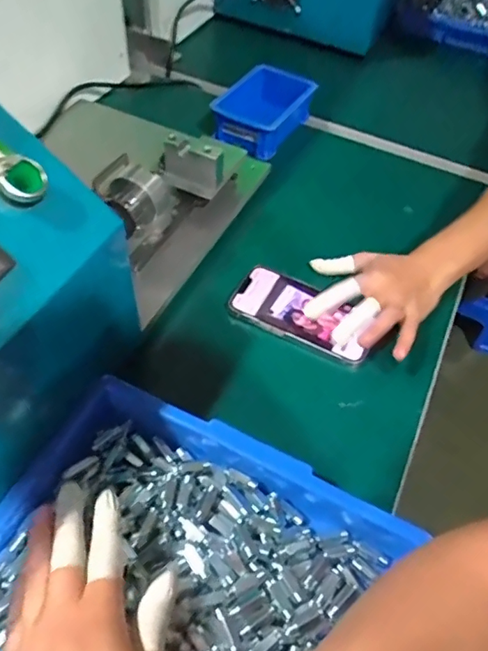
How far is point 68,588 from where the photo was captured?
0.31 metres

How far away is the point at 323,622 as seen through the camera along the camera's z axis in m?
0.35

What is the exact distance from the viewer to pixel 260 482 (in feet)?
1.36

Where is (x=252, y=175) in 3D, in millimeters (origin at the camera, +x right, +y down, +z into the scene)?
(10, -186, 641)

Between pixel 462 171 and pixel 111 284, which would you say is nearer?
pixel 111 284

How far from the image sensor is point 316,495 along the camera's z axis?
1.273ft

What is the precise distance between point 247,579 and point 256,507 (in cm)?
5.6

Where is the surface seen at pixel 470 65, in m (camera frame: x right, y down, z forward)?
(0.417, -0.479, 0.944)

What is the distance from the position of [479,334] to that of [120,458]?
125.5 cm

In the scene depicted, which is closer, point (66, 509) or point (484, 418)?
point (66, 509)

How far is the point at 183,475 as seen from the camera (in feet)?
1.33

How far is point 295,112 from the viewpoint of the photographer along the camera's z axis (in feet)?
2.28

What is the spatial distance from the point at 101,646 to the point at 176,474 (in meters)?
0.14

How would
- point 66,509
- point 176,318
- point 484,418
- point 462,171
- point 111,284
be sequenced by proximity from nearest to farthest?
point 66,509, point 111,284, point 176,318, point 462,171, point 484,418

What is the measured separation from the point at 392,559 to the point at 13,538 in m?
0.28

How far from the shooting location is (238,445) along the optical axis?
40.8 cm

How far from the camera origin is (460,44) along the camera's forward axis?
36.84 inches

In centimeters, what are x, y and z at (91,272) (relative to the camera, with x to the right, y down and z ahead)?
(-10.7, -3.7, 36.1)

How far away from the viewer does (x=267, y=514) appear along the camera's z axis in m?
0.40

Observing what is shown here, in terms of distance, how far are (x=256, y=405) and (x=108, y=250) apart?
8.33 inches

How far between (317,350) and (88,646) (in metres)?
0.32

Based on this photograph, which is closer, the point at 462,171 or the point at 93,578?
the point at 93,578

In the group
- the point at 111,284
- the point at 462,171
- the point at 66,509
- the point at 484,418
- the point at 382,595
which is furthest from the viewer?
the point at 484,418
